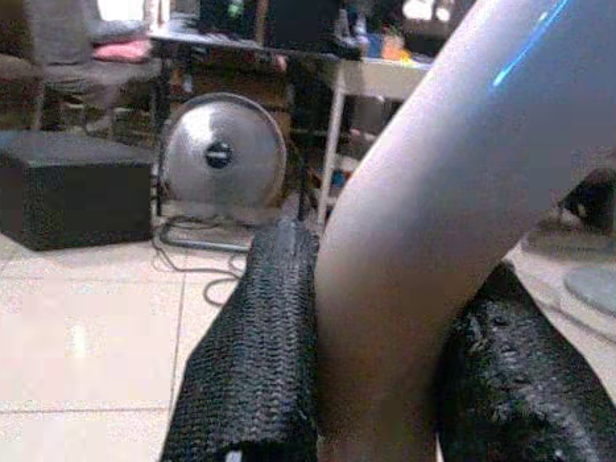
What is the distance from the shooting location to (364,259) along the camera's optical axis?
6.7 cm

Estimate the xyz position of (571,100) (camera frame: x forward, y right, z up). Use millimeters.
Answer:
(60, 30, 15)

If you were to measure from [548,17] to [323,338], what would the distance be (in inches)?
1.89

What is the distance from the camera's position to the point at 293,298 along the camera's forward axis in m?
0.068

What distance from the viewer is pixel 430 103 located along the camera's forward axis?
0.212 ft

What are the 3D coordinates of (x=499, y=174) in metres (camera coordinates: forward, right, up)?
(0.062, 0.022, 0.007)

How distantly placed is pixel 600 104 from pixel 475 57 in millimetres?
15

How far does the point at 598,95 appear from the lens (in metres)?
0.060

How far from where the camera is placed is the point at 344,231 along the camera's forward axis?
2.72 inches

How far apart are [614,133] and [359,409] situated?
0.048 meters

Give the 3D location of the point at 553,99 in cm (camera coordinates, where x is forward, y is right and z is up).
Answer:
(6.0, 2.8, 1.5)

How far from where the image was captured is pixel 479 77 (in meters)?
0.061

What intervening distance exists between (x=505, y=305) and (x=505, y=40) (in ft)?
0.106

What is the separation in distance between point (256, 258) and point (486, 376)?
0.036 metres

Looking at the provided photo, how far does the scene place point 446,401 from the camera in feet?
0.225

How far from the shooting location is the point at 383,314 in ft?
0.222

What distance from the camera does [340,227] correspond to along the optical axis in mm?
70
